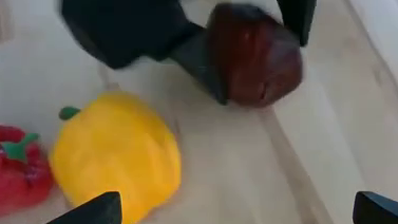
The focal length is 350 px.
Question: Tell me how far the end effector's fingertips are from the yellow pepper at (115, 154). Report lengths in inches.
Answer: Approx. 4.5 in.

